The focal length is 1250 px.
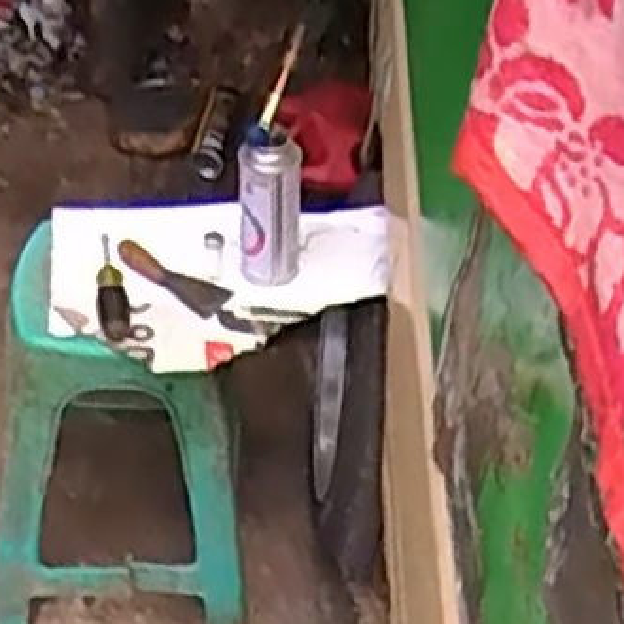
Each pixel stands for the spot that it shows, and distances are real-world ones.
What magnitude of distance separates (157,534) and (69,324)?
466mm

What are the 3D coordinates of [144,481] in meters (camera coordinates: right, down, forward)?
(-0.228, 0.231, 1.689)

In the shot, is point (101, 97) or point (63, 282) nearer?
point (63, 282)

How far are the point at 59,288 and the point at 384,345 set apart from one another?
358 mm

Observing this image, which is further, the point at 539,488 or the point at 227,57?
the point at 227,57

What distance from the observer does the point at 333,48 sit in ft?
7.389

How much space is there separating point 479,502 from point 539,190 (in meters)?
0.237

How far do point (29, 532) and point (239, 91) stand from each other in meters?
1.071

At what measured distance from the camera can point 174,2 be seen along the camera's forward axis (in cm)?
242.6

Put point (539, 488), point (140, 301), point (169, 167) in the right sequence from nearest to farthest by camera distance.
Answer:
point (539, 488), point (140, 301), point (169, 167)

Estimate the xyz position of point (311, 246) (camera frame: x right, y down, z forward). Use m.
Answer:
(-0.001, -0.074, 1.444)

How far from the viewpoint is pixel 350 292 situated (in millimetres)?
1359

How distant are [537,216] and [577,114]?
2.28 inches

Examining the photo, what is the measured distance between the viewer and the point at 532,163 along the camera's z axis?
2.362 ft

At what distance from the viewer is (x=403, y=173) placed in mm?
1348

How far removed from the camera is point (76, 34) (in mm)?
2423

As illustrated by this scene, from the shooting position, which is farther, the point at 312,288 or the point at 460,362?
the point at 312,288

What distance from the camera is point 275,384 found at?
6.463 feet

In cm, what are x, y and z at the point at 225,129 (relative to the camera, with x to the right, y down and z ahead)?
(-15.3, -32.2, 224.0)

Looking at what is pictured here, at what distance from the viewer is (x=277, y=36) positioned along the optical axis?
227.3cm

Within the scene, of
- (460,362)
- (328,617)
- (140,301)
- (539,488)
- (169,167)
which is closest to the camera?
(539,488)

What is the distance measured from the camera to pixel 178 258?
1441 millimetres

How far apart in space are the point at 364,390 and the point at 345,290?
0.113m
